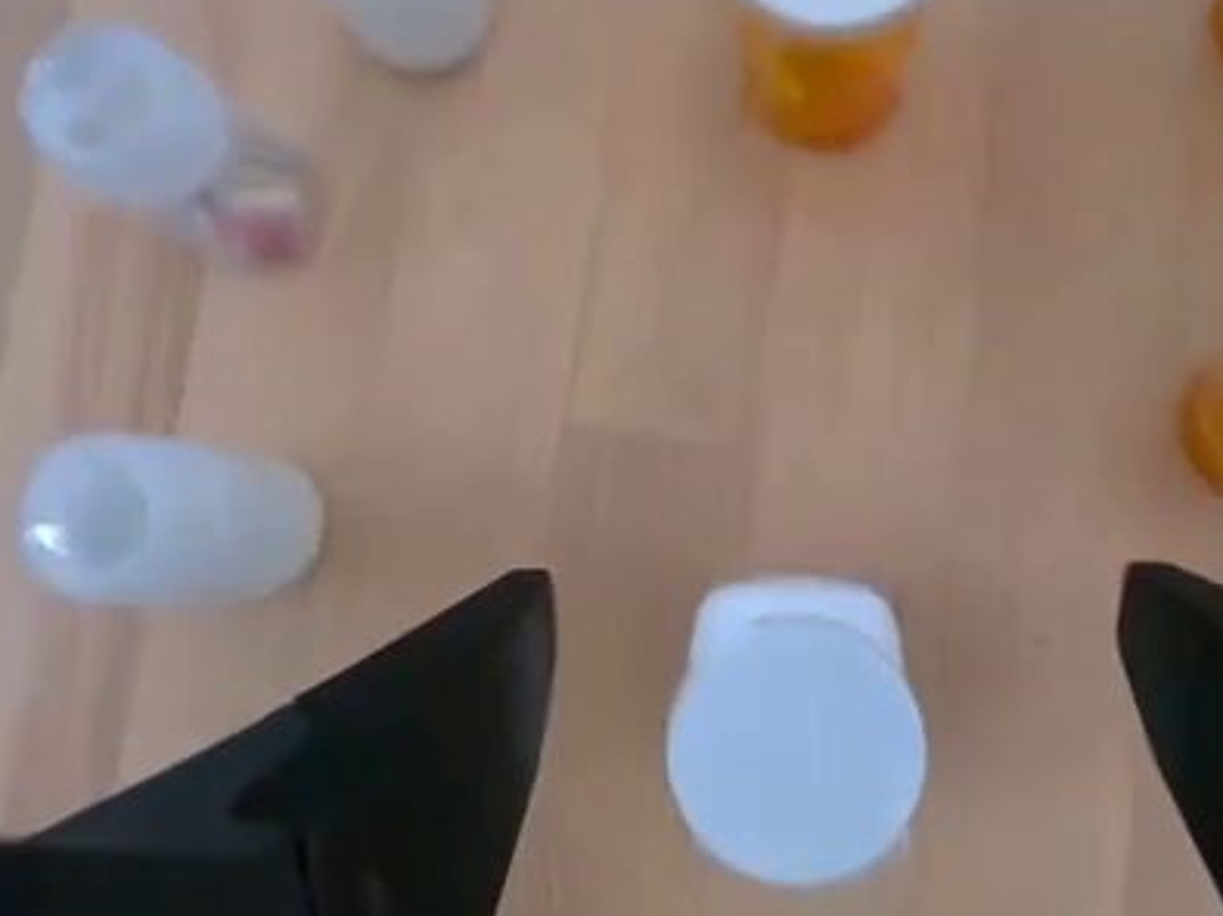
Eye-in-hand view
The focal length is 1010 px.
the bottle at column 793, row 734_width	4cm
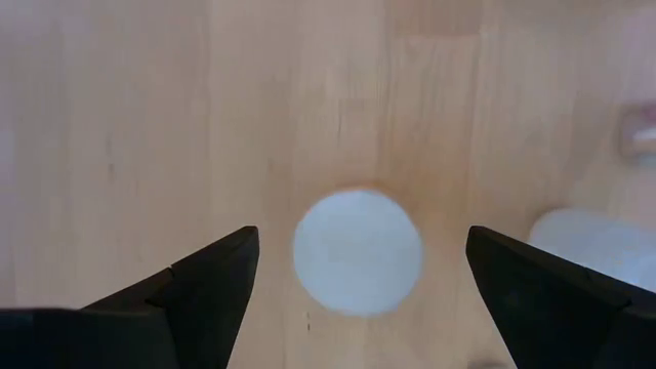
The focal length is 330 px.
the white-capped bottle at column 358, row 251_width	5cm
